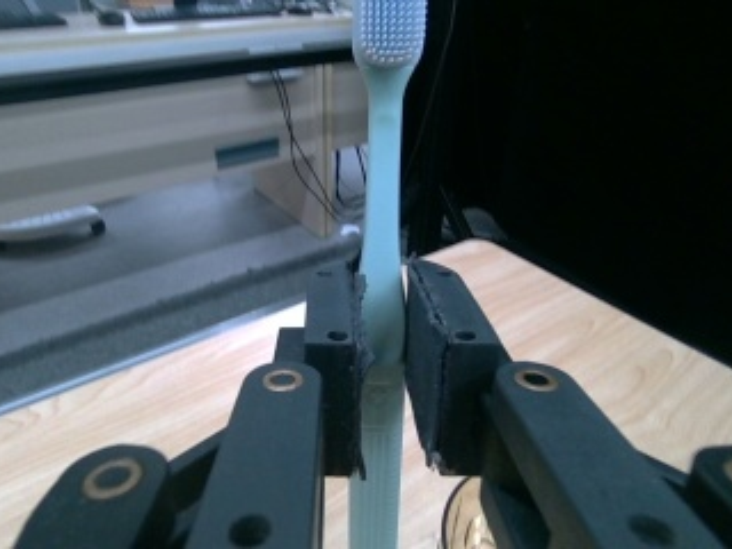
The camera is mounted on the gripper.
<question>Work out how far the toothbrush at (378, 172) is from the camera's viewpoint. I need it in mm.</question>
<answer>105</answer>
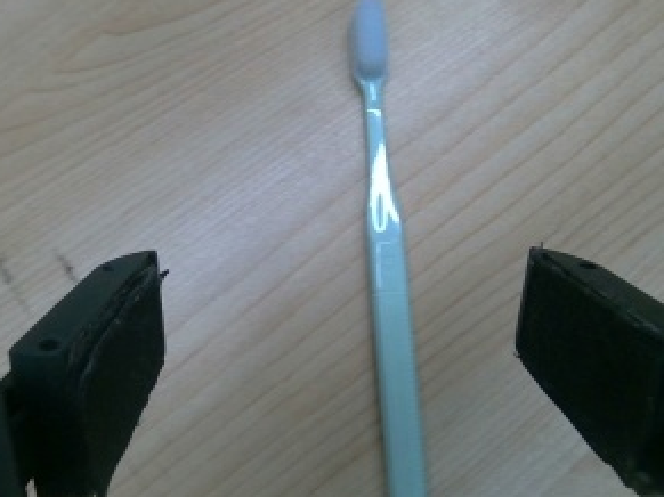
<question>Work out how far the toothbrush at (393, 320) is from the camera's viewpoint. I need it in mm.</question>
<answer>172</answer>
